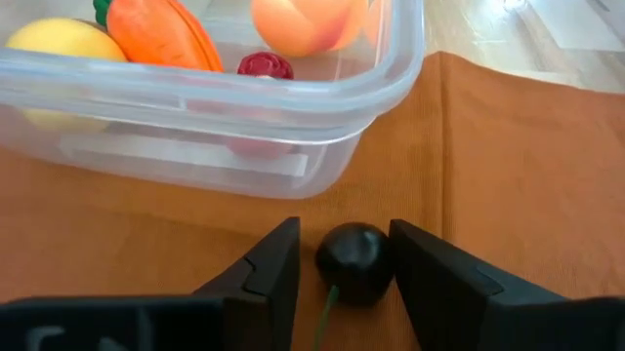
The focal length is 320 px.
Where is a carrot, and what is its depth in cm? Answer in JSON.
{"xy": [157, 32], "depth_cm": 13.4}
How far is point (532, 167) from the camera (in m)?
0.14
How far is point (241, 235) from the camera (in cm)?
11.7
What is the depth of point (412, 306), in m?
0.09
